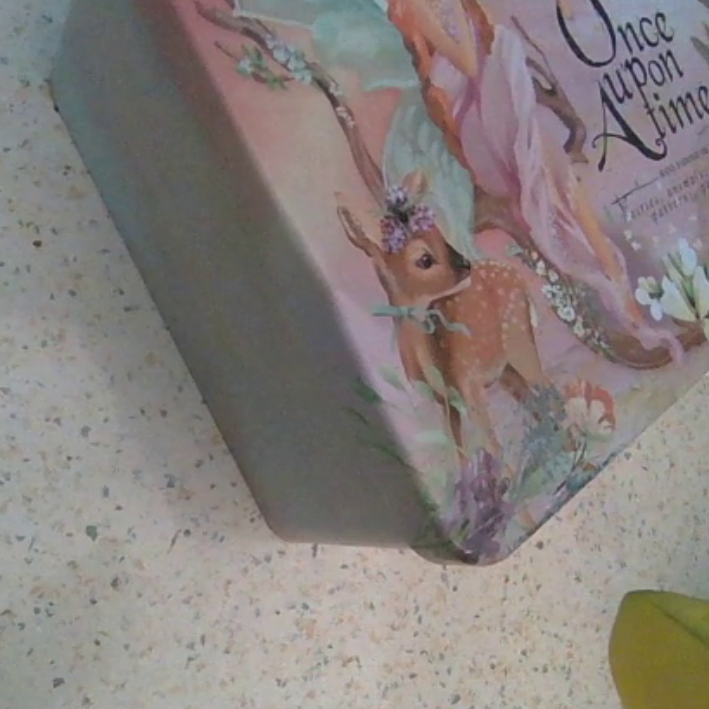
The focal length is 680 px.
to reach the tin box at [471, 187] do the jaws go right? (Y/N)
Y

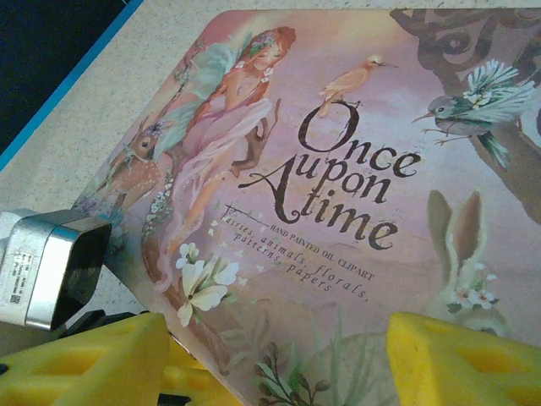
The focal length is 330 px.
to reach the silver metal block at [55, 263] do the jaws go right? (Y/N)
N

